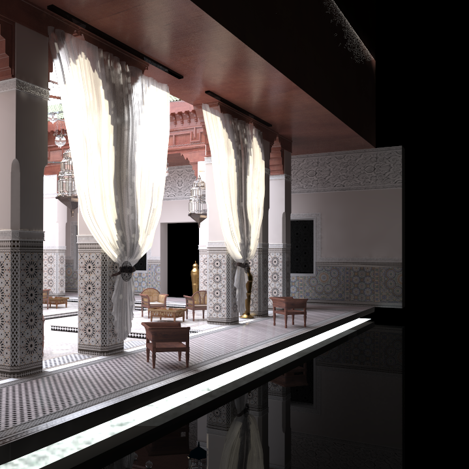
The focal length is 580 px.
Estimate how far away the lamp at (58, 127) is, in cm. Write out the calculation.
Edges: (54, 114), (61, 147)
Physical span ≈ 34.5 cm
Apparent span = √((61 − 54)² + (147 − 114)²) = 34 px
Distance = focal length × physical span / apparent span = 580 × 34.5 / 34 = 588.5 cm
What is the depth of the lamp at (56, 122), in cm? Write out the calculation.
Edges: (54, 105), (61, 148)
Physical span ≈ 31.2 cm
Apparent span = √((61 − 54)² + (148 − 105)²) = 44 px
Distance = focal length × physical span / apparent span = 580 × 31.2 / 44 = 411.3 cm
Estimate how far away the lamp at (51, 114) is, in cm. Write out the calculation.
Edges: (49, 80), (53, 124)
Physical span ≈ 37.8 cm
Apparent span = √((53 − 49)² + (124 − 80)²) = 44 px
Distance = focal length × physical span / apparent span = 580 × 37.8 / 44 = 498.3 cm
